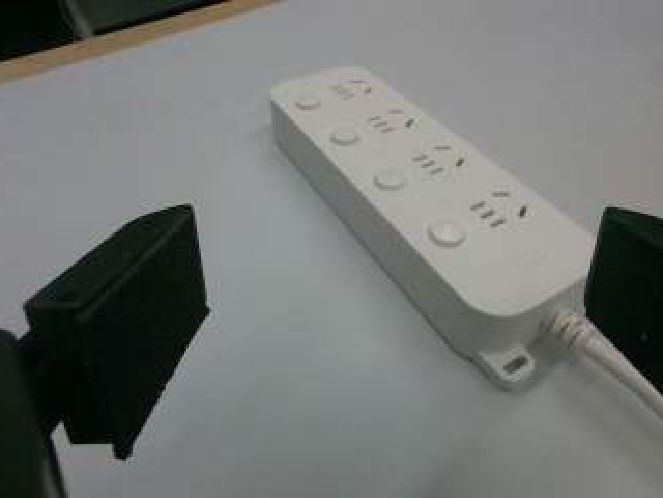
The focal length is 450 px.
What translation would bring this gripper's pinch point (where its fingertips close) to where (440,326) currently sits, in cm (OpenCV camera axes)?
(2.7, 3.0, 7.0)

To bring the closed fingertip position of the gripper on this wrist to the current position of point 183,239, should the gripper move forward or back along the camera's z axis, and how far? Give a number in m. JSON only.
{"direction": "back", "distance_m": 0.020}

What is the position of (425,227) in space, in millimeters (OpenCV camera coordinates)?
(40, -9, 188)

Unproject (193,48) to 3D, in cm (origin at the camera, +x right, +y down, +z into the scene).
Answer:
(-12.1, -17.6, 40.4)

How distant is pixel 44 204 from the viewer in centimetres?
26.5

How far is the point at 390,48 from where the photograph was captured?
38.4cm

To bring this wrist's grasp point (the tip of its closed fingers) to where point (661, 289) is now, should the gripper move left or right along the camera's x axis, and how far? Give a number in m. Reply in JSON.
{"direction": "right", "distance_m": 0.040}

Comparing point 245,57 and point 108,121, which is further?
point 245,57

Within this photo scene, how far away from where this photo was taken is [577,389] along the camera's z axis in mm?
164

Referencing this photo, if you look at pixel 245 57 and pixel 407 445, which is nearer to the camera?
pixel 407 445

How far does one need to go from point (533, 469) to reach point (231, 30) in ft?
1.416

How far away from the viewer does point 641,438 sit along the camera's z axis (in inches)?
5.88

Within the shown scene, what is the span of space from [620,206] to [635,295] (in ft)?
0.607

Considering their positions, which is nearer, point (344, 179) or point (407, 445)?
point (407, 445)

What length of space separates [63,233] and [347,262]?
0.152 meters

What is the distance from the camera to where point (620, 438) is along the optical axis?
150mm

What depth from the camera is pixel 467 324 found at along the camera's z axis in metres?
0.165

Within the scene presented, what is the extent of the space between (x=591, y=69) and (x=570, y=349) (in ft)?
0.917

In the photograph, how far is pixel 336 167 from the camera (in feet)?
0.722

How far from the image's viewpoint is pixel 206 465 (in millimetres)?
157

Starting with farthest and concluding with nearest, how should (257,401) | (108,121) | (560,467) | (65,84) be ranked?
(65,84) > (108,121) > (257,401) > (560,467)

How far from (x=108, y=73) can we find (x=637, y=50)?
1.444 feet

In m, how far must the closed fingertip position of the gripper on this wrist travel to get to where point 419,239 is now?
0.075

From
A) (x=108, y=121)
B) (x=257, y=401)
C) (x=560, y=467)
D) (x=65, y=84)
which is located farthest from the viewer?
(x=65, y=84)

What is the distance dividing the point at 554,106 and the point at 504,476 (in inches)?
10.12

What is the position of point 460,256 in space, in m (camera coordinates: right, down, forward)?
(0.051, 0.003, 0.175)

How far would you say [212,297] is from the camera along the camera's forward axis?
209mm
